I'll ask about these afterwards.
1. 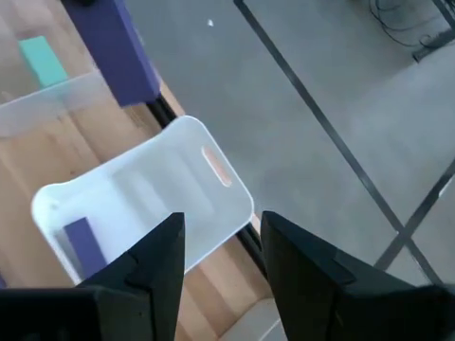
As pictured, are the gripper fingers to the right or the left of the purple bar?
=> Right.
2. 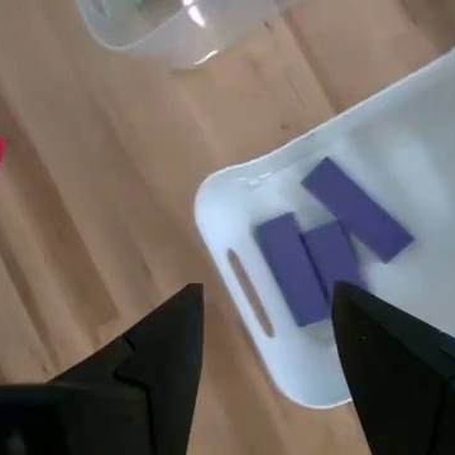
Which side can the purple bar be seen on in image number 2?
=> Right.
